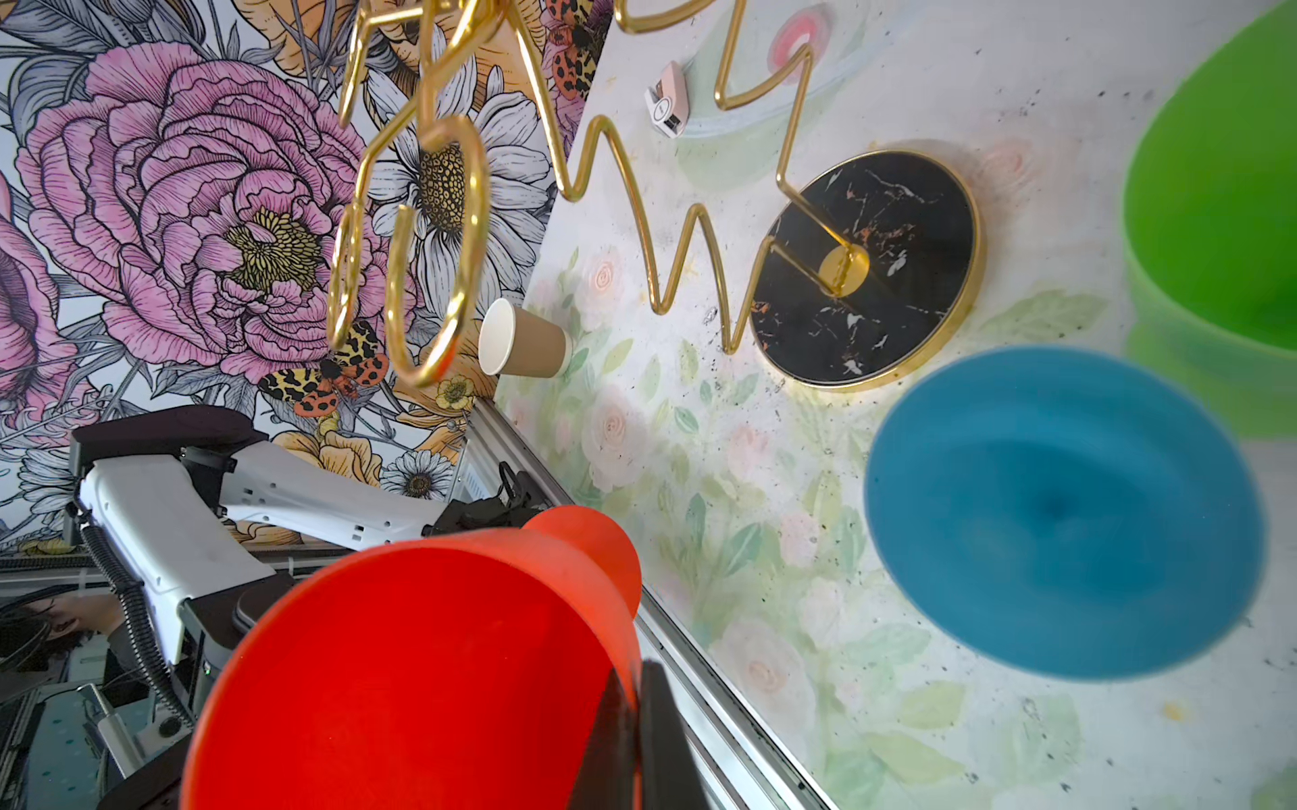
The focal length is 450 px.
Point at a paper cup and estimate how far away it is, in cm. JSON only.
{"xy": [524, 347], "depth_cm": 53.2}
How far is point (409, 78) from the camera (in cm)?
56.0
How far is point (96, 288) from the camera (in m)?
0.483
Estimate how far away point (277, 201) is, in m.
0.536
